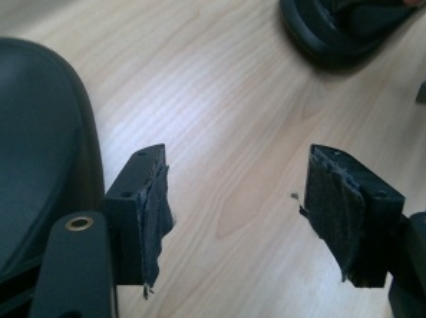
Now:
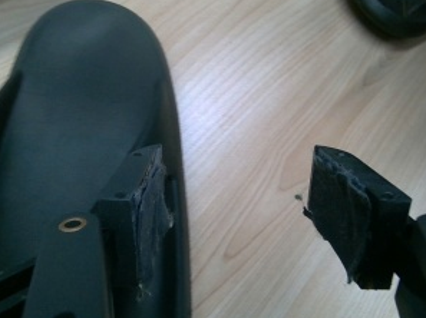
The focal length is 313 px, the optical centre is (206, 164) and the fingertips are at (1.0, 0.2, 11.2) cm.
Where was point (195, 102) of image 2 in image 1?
[126, 146]
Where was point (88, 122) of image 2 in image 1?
out of view
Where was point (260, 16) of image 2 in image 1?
[197, 48]
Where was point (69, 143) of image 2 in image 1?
out of view
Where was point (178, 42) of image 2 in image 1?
[107, 80]
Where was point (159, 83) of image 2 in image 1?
[79, 131]
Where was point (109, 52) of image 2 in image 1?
[19, 99]
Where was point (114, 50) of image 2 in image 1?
[25, 97]
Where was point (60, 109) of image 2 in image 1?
out of view
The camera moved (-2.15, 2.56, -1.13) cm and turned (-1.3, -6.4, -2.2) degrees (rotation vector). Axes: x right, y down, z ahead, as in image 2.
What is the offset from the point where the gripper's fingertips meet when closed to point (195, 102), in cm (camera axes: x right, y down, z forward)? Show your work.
Match in image 1: (126, 146)
Lens distortion: small
Corrected for the turn = (126, 146) rotated by (1.3, 6.4, 2.2) degrees = (163, 137)
Disparity in y = 137 − 102 = 35 px
Pixels from centre = 137 − 164 = -27 px
Depth = (focal length × move down − pixels from centre × move ahead) / disparity = (313 × 2.56 − (-27) × (-1.13)) / 35 = (801.28 − 30.51) / 35 = 770.77 / 35 = 22.0 cm
Right of the camera = (x − centre x) × depth / focal length = (195 − 206) × 22.0 / 313 = -0.8 cm
Down from the camera = (y − centre y) × depth / focal length = (102 − 164) × 22.0 / 313 = -4.4 cm
Offset = (right, down, depth) − fingertips = (-0.8, -4.4, 22.0) − (1.0, 0.2, 11.2) = (-1.8, -4.6, 10.8) cm
Is that point where the fingertips would close? no
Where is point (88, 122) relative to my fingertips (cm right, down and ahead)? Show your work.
Match in image 1: out of view, so can't triangulate
Estimated depth ≈ 17.4 cm
Right of the camera = (x − centre x) × depth / focal length = (88 − 206) × 17.4 / 313 = -6.6 cm
Down from the camera = (y − centre y) × depth / focal length = (122 − 164) × 17.4 / 313 = -2.3 cm
Offset = (right, down, depth) − fingertips = (-6.6, -2.3, 17.4) − (1.0, 0.2, 11.2) = (-7.6, -2.5, 6.2) cm
Is that point where the fingertips would close? no
